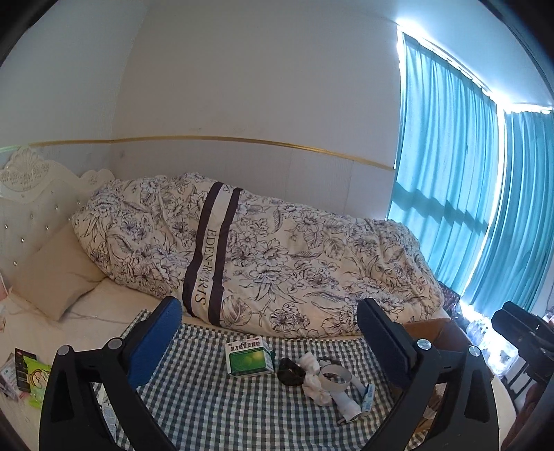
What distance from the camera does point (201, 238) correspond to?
80.8 centimetres

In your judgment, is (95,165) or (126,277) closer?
(126,277)

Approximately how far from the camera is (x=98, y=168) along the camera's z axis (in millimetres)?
1103

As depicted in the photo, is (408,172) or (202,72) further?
(408,172)

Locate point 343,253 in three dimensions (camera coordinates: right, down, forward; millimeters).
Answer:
(302, 62, 820)

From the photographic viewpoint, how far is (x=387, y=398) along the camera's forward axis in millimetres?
364

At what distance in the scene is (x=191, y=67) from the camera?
3.403 ft

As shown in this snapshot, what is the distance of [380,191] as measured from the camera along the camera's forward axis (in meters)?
1.285

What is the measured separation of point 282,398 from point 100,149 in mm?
1741

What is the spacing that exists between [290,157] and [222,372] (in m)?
1.163

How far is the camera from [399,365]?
2.44 inches

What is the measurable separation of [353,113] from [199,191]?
1063 mm

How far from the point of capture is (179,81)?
1.069 metres

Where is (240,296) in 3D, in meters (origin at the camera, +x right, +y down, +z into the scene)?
(-0.088, 0.179, 0.639)

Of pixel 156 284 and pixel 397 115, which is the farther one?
pixel 397 115

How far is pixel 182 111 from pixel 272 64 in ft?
2.175

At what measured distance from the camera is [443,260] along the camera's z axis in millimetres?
1563

